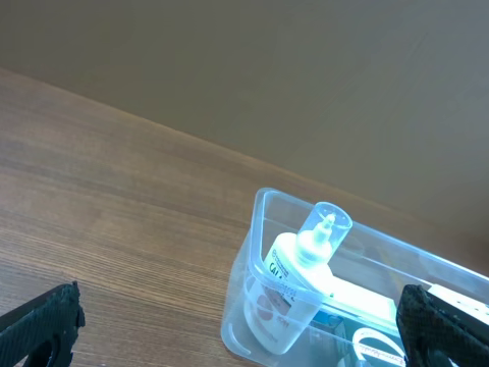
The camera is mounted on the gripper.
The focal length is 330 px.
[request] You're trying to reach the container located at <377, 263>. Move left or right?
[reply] Right
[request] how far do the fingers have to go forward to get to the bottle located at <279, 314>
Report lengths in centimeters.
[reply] 10.1 cm
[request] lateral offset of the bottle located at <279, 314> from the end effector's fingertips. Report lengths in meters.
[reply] 0.028 m to the right
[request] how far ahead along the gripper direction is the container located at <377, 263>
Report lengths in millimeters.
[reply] 218 mm
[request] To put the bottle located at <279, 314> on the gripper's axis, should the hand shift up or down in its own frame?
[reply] Down
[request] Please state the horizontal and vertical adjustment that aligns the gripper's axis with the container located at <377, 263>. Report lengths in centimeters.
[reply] 15.0 cm to the right, 16.7 cm down
